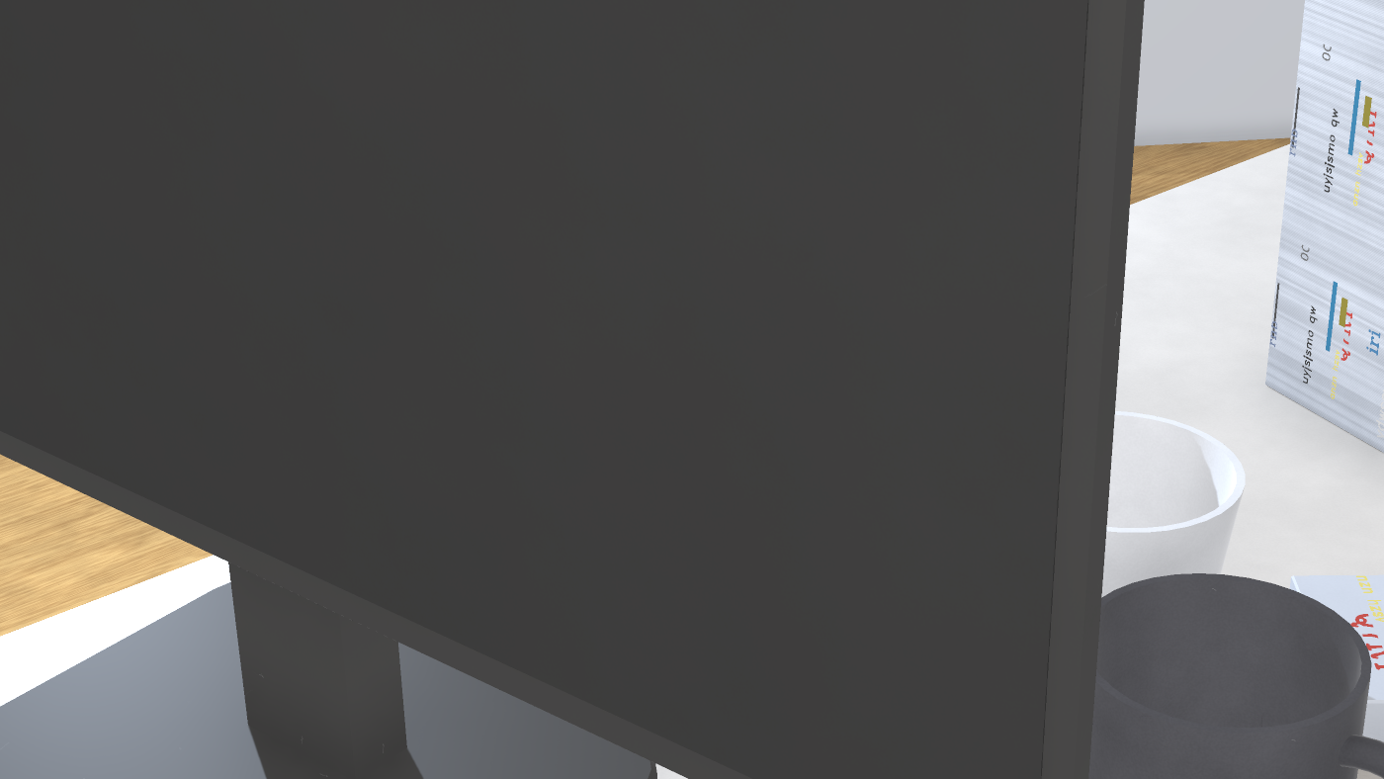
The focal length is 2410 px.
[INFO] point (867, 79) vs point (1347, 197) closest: point (867, 79)
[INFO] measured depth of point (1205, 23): 3.472 m
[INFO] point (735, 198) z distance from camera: 0.603 m
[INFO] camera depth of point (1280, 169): 1.339 m
